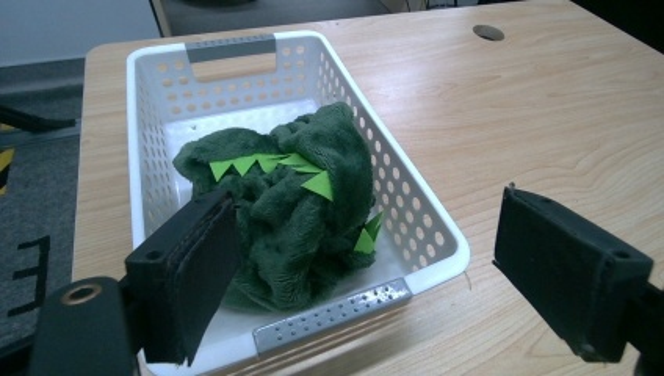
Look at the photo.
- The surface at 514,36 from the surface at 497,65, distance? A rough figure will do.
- 10 cm.
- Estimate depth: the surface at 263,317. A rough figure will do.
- 23 cm.
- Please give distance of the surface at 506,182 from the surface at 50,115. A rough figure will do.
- 138 cm.
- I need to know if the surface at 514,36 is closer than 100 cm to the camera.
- Yep.
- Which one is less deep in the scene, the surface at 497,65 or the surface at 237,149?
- The surface at 237,149.
